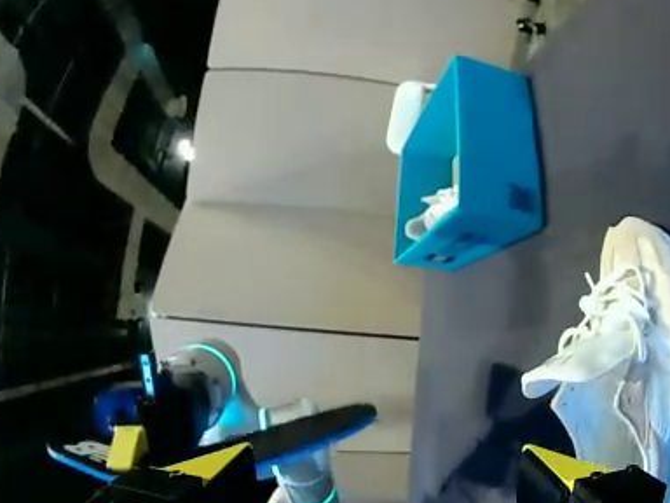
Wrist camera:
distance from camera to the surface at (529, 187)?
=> about 48.5 cm
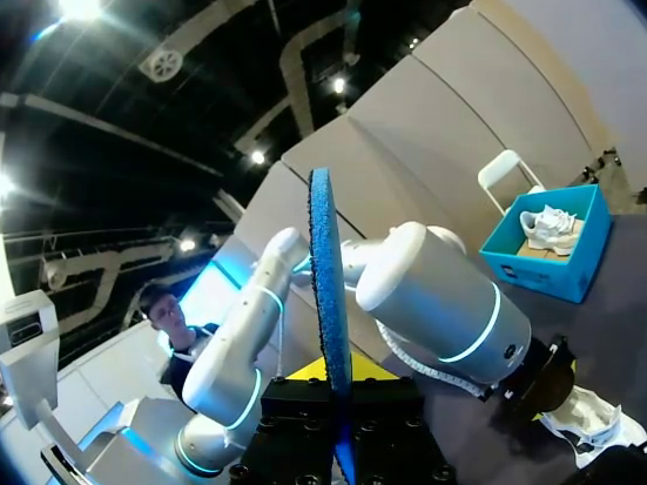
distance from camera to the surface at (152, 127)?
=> about 323.3 cm
